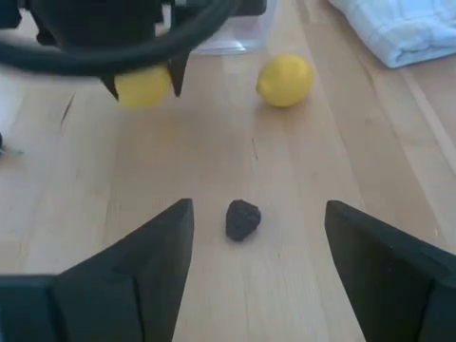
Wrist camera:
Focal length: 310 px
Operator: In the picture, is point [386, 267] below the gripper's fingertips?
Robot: yes
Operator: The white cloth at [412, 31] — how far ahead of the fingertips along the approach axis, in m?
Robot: 0.222
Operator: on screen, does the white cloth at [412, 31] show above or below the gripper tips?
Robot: above
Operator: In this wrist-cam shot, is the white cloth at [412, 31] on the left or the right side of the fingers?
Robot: right
